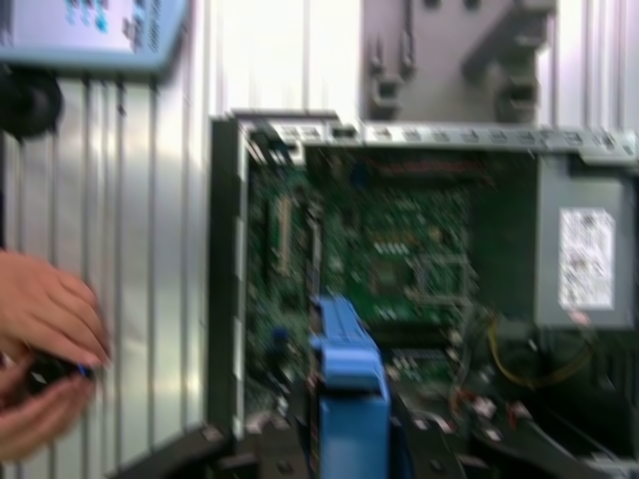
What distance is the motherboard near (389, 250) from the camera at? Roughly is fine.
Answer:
18 in
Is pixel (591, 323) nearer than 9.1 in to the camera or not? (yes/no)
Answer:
no
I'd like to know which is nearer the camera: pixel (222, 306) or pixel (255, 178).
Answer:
pixel (222, 306)
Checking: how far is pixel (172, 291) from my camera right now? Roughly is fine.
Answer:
19 in
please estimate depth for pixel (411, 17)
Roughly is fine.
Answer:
18 in
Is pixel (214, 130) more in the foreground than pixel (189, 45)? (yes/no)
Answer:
yes
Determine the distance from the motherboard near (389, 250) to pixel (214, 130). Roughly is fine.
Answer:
10 in
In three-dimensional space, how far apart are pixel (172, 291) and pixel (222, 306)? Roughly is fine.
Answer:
8 in
